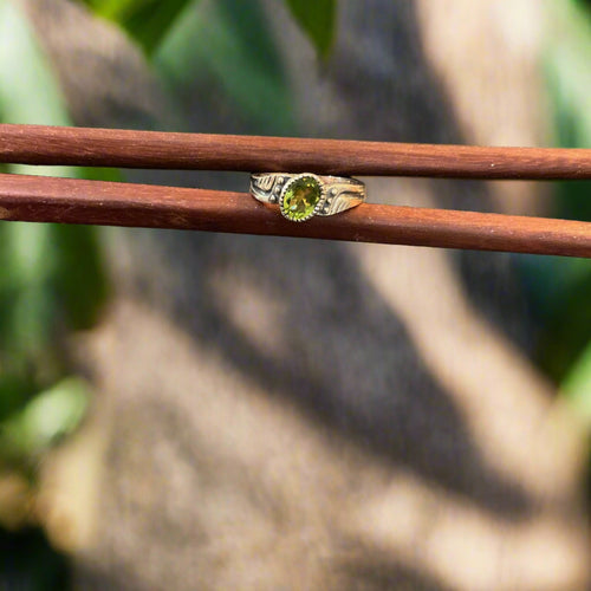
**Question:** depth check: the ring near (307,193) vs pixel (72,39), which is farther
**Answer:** pixel (72,39)

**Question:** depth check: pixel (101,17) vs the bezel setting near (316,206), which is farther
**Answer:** pixel (101,17)

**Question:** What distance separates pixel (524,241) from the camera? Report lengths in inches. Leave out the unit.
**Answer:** 7.3

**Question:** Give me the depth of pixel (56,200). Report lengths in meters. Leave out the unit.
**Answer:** 0.176

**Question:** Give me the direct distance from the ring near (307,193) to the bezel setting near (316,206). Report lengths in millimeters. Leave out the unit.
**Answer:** 3

